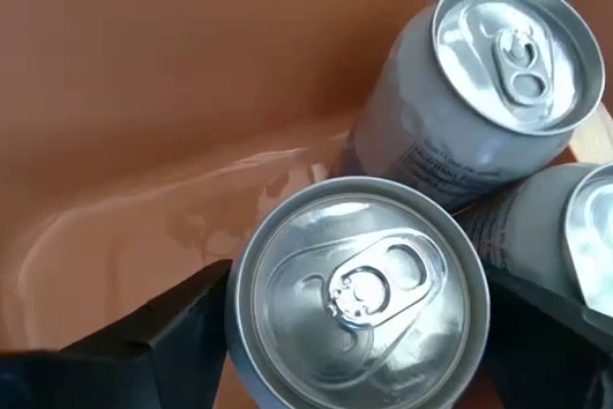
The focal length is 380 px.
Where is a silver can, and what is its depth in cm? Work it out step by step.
Position in the image: (359, 292)
Endpoints: (229, 295), (487, 295)
Size in the image = 487 − 229 = 258 px
Actual size ≈ 5.6 cm
Depth = focal length × actual size ÷ size in the image = 380 × 5.6 ÷ 258 = 8.2 cm
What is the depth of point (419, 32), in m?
0.10
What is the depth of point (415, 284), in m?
0.08
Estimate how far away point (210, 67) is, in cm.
16.1
